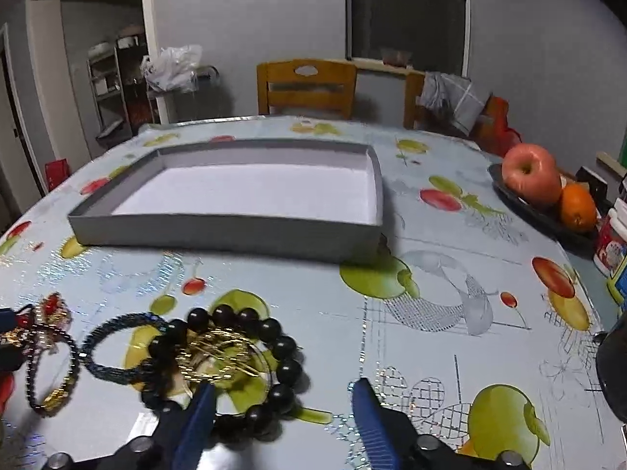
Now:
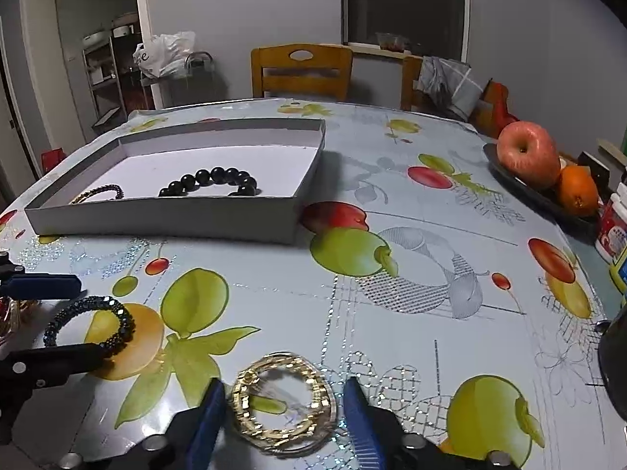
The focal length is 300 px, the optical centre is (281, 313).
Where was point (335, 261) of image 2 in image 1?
[365, 284]
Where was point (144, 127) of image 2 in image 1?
[158, 142]
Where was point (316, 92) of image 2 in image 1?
[321, 107]
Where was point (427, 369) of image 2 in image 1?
[450, 380]
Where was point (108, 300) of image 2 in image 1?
[150, 316]
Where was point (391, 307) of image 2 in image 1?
[415, 326]
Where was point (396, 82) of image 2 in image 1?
[399, 97]
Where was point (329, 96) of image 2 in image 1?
[334, 111]
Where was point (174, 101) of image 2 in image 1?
[180, 115]
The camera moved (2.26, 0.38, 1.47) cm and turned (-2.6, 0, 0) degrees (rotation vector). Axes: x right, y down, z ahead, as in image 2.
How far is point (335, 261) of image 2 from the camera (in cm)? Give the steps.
In image 1: (365, 284)
Lens distortion: small
With the camera's turn undone = (365, 284) rotated by (2.6, 0, 0) degrees = (365, 270)
Parallax in x = 365 − 335 = 30 px
Pixels from centre = 365 − 281 = 84 px
Depth = (focal length × move right − pixels from centre × move ahead) / parallax = (300 × 2.26 − 84 × 1.47) / 30 = (678 − 123.48) / 30 = 554.52 / 30 = 18.5 cm
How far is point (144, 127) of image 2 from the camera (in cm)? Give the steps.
In image 1: (158, 142)
Lens distortion: too large to triangulate
Depth ≈ 47.5 cm
